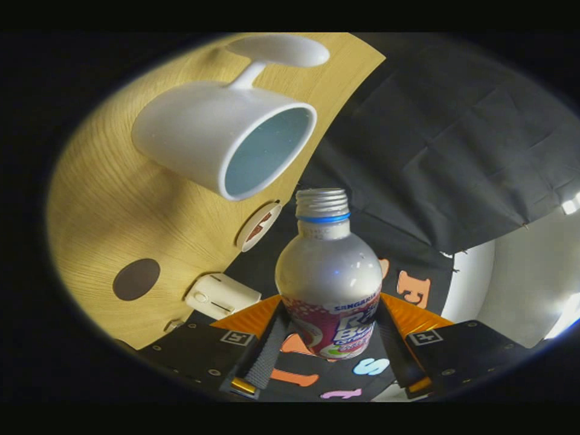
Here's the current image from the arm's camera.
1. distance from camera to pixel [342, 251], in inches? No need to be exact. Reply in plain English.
Its depth is about 4 inches.
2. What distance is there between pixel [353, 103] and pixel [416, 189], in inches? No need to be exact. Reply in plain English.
Close to 20 inches.
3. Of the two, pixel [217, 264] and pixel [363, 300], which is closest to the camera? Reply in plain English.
That's pixel [363, 300].
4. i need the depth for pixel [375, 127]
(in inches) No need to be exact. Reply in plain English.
The camera is 24 inches from pixel [375, 127].
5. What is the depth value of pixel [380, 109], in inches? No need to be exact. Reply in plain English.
Close to 21 inches.
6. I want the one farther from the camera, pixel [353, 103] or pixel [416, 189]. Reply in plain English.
It's pixel [416, 189].
